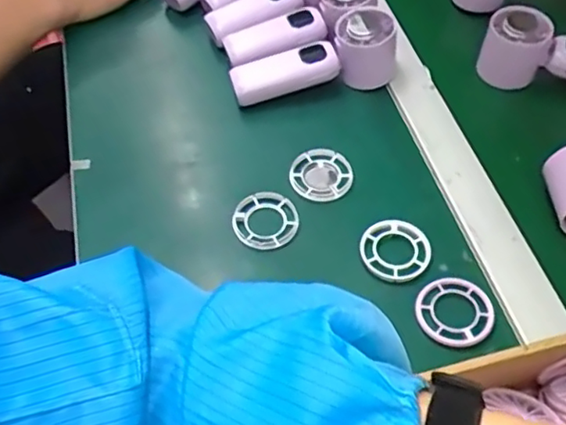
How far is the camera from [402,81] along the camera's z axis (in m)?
0.582

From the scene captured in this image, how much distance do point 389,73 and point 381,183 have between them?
124 millimetres

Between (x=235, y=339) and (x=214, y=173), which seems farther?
(x=214, y=173)

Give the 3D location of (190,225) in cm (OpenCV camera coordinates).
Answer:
(-8.1, 1.2, 52.8)

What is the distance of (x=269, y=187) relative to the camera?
50.9 centimetres

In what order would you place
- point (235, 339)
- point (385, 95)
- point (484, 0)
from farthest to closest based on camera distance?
point (484, 0) → point (385, 95) → point (235, 339)

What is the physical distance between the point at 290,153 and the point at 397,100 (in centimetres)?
12.0

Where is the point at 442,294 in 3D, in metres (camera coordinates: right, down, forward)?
(0.116, 0.060, 0.444)

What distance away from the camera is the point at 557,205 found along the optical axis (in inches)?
18.67

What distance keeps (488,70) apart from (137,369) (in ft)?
1.512

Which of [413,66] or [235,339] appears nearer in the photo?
[235,339]

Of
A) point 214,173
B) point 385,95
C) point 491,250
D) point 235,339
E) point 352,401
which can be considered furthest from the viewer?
point 385,95

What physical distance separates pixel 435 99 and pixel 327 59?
10.9cm

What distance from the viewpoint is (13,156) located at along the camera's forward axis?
81.9 centimetres

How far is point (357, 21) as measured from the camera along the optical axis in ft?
1.852

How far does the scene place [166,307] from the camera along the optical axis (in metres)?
0.316

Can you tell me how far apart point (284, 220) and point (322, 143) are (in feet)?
0.300

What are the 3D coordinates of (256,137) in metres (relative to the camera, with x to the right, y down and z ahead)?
(-0.024, -0.069, 0.554)

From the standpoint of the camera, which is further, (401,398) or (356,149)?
(356,149)

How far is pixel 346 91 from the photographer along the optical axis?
0.578 meters

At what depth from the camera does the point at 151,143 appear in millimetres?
558

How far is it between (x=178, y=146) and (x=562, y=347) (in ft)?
1.152

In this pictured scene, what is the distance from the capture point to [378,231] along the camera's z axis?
47.6cm
